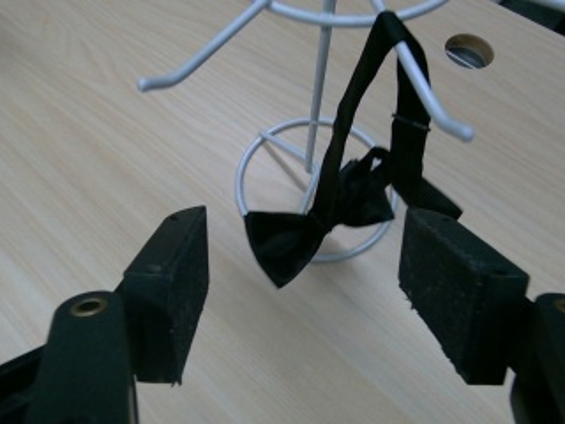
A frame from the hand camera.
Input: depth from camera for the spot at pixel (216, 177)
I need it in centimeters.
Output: 33.7 cm
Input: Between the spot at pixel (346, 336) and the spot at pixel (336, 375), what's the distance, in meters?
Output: 0.028 m
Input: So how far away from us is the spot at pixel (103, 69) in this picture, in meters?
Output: 0.388 m
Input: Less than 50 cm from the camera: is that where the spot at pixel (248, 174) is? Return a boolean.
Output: True
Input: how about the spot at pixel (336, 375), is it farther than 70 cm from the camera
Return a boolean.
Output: False
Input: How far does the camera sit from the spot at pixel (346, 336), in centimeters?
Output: 28.3 cm
